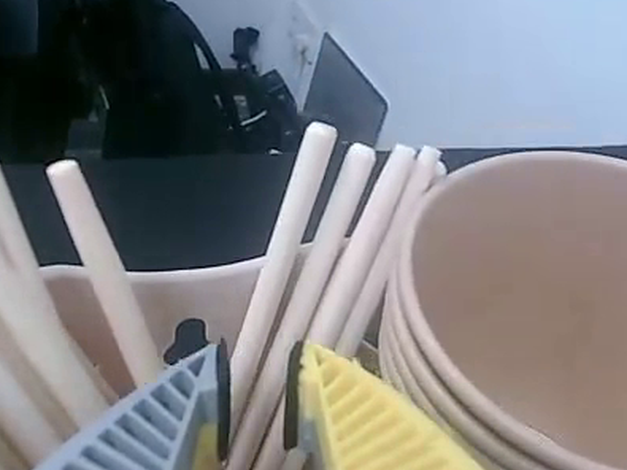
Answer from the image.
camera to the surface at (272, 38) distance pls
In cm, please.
Roughly 139.5 centimetres from the viewpoint.
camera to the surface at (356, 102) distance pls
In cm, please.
Roughly 120.6 centimetres from the viewpoint.
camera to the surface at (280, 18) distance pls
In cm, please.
Roughly 135.4 centimetres from the viewpoint.
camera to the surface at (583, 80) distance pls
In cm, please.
Roughly 82.5 centimetres from the viewpoint.
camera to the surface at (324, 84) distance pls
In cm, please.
Roughly 127.8 centimetres from the viewpoint.
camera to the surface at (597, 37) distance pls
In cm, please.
Roughly 80.2 centimetres from the viewpoint.
